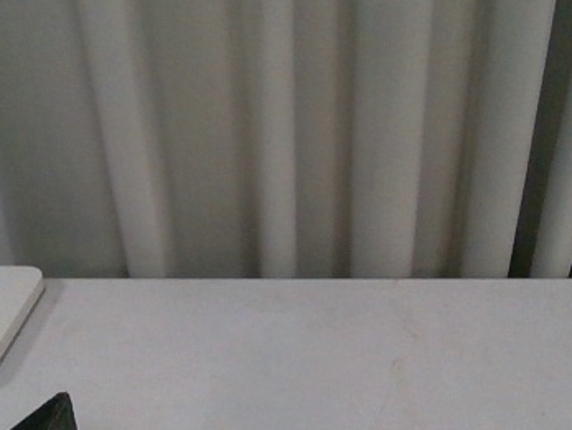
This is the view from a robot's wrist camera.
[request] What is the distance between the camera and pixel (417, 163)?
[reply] 0.561 m
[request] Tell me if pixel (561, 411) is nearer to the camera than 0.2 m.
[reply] no
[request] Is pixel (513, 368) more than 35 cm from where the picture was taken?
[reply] yes
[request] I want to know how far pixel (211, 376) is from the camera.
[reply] 0.475 m
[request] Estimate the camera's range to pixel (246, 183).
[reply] 0.620 m
